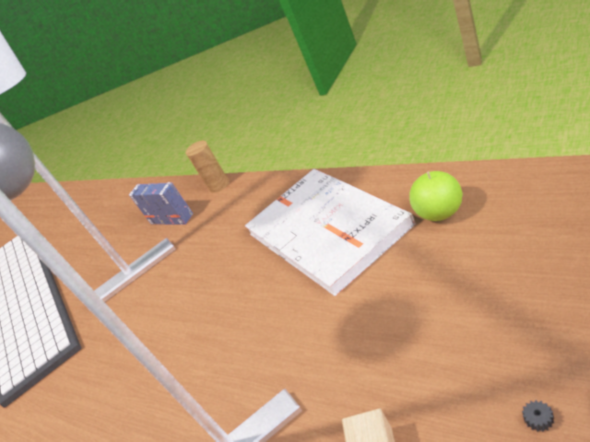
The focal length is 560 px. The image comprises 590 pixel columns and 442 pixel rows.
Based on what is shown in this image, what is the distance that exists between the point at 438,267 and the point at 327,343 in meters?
0.154

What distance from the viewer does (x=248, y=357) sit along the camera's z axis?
0.663 meters

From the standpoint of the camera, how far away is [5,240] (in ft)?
3.756

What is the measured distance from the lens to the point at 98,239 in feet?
2.676

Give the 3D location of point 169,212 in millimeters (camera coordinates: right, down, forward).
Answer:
(-206, -14, 913)

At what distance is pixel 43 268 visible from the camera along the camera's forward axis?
973 mm

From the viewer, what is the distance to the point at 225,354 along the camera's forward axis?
68.0 centimetres

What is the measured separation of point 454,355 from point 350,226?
22.7cm

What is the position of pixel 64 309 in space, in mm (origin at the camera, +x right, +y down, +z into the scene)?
(-360, 139, 864)

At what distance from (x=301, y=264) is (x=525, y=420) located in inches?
12.36

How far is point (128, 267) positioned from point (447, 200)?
0.487m

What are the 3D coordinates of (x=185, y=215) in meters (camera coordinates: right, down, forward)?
(-0.180, -0.008, 0.922)

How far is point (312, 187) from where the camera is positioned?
32.59 inches

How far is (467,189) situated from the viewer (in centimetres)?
72.8

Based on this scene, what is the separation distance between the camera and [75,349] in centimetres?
78.6

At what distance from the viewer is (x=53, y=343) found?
80.1 centimetres
